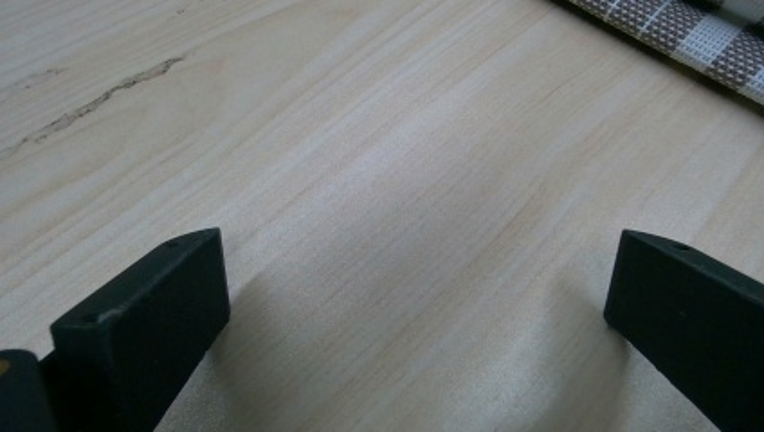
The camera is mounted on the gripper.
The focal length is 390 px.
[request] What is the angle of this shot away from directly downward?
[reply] about 26 deg
